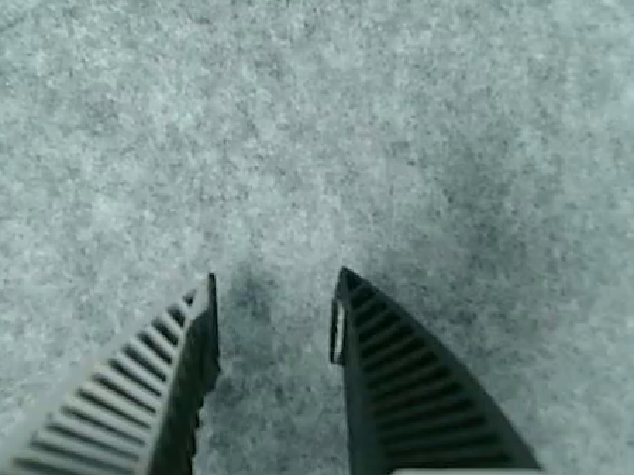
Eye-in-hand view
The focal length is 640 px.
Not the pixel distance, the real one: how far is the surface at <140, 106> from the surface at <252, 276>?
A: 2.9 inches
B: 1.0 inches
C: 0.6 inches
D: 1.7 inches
D
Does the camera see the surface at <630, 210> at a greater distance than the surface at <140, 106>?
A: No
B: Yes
B
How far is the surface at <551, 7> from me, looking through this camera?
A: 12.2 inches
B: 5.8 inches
B
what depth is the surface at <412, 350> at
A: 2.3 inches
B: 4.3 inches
B
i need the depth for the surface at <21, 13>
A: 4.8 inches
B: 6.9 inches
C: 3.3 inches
A
